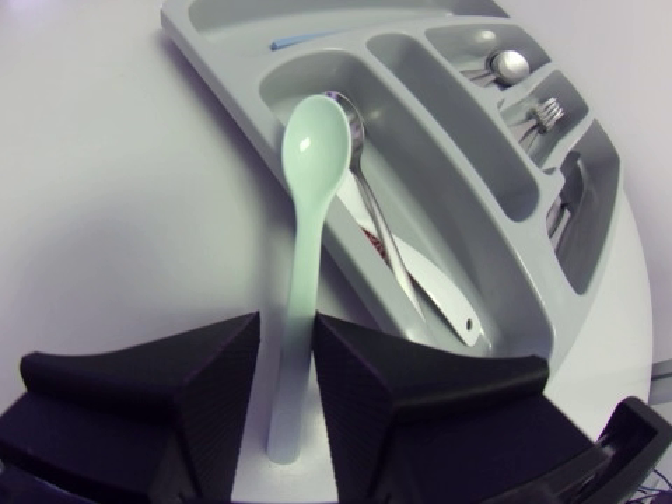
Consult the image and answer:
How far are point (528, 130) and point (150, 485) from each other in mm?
325

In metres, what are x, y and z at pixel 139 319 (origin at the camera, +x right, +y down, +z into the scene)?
(-0.076, 0.028, 0.106)

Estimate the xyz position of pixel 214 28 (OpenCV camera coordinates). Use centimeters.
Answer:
(-7.1, -14.1, 15.4)

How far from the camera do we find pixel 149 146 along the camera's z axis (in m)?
0.13

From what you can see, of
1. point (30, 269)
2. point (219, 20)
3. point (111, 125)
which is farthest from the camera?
point (219, 20)

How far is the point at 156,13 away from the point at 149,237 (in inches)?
7.05

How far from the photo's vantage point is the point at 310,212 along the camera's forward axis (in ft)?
0.36

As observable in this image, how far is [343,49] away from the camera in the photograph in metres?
0.13

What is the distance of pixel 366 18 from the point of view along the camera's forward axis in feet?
0.72

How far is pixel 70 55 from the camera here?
12.3 cm

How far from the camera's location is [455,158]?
13.3 cm

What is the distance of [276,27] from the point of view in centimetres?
17.9

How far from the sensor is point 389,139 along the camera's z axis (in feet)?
0.49

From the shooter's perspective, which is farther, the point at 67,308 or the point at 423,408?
the point at 67,308

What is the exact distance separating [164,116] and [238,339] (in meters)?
0.12

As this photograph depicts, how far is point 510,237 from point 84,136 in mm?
213

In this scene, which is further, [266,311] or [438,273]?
[438,273]

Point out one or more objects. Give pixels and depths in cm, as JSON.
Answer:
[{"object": "metal spoon", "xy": [385, 231], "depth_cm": 14.7}]
